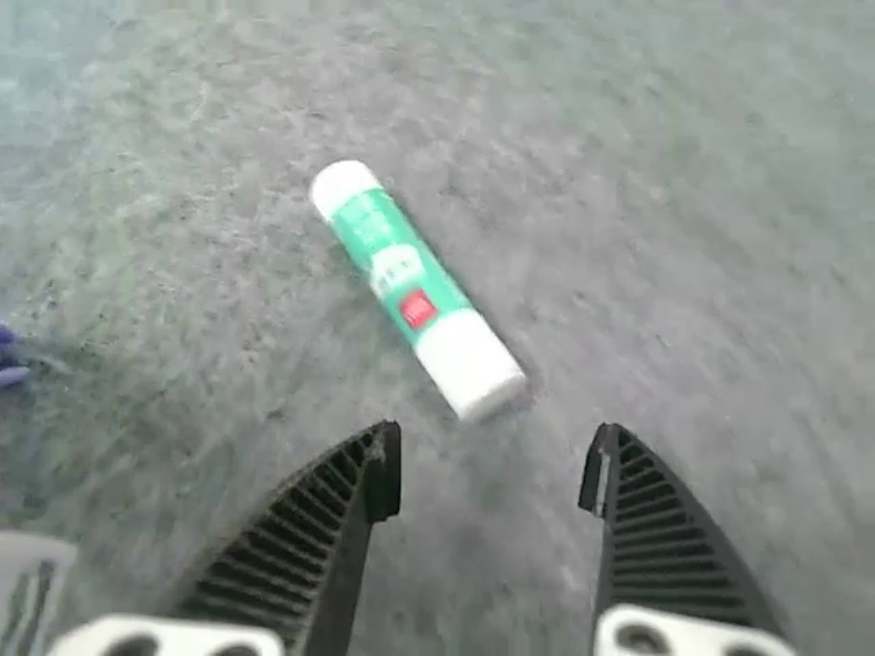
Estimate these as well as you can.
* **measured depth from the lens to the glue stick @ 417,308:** 16.0 centimeters
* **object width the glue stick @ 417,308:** 2.0 centimeters
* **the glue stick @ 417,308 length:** 8.6 centimeters
